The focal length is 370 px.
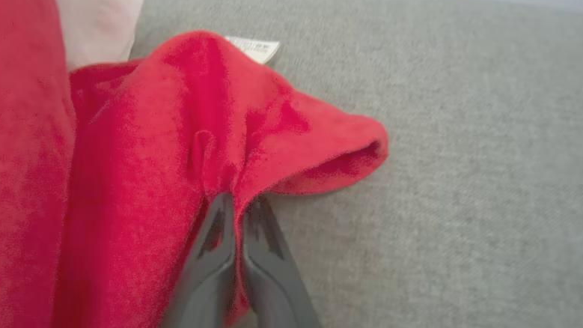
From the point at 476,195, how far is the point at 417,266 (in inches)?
1.33

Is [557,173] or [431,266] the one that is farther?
[557,173]

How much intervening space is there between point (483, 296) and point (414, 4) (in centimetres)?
16.5

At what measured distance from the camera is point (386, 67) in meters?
0.17

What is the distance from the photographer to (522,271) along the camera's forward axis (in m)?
0.11

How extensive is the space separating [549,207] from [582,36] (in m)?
0.12

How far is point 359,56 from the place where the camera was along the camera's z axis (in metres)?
0.18

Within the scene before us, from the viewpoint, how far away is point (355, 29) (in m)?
0.19

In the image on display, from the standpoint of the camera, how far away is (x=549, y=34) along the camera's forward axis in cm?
18.8

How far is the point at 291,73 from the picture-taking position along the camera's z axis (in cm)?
16.7

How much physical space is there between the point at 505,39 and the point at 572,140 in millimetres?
68

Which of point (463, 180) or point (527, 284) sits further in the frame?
point (463, 180)

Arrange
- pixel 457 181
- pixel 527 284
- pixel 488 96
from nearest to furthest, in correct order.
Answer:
pixel 527 284 → pixel 457 181 → pixel 488 96

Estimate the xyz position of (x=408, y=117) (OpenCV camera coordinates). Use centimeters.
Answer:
(4.5, -1.8, 14.8)

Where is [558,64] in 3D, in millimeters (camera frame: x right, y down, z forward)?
(115, -43, 170)

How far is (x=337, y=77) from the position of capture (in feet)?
0.54

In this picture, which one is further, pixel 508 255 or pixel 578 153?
pixel 578 153

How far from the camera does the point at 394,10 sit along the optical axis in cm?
20.7

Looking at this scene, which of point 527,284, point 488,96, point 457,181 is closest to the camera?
point 527,284

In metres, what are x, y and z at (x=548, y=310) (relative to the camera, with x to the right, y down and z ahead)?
(0.069, 0.039, 0.100)

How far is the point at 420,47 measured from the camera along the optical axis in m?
0.18

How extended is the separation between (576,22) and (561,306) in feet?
0.53

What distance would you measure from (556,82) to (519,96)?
2.0cm
